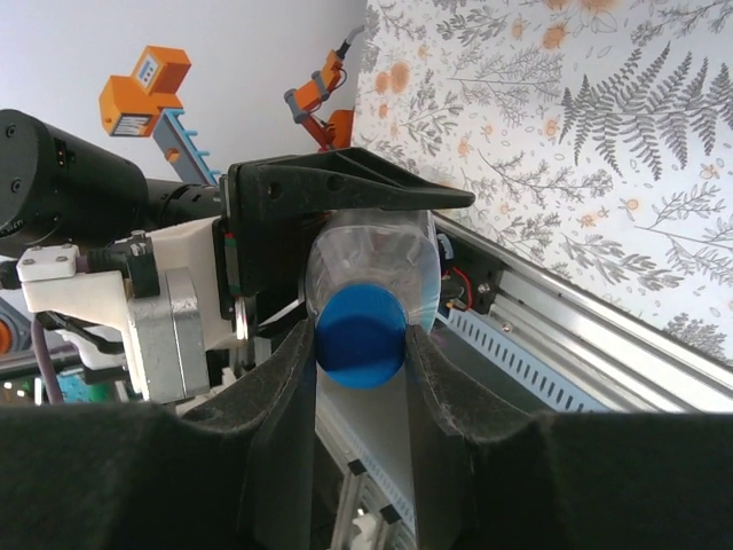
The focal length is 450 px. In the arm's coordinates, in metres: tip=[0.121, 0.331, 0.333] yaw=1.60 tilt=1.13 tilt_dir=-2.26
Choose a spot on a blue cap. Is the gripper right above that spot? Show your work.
Blue cap: pixel (361, 327)
Going straight down, the gripper lands at: (363, 331)
Offset right in the image ~ 0.007 m
Offset up in the image ~ 0.005 m
Image right, in the arm's axes = (cos(yaw), sin(yaw)) = (cos(1.60), sin(1.60)) = (-0.029, 1.000)
Image up, in the arm's axes = (-sin(yaw), cos(yaw)) = (-1.000, -0.029)
Move = offset right * image right + offset up * image up = 0.007 * (-0.029, 1.000) + 0.005 * (-1.000, -0.029) = (-0.005, 0.007) m
New position = tip + move = (0.121, 0.331) + (-0.005, 0.007) = (0.116, 0.338) m
Length of the move = sqrt((-0.005)**2 + 0.007**2) = 0.009 m
Lined up (within 0.02 m)? 0.009 < 0.02, so yes
